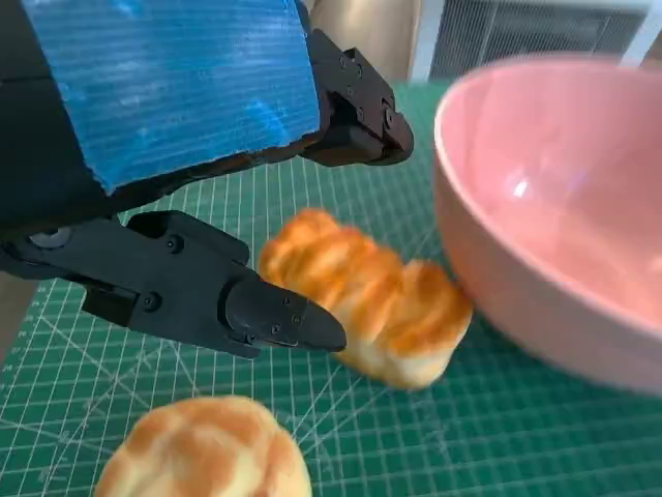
What distance separates the bread at (x=367, y=294) from pixel (x=399, y=472) (m)?
=> 0.079
What's the z-distance of the bread at (x=367, y=294) from the camera (m)?
=> 0.191
Which is further off, pixel (x=394, y=172) or pixel (x=216, y=284)?
=> pixel (x=394, y=172)
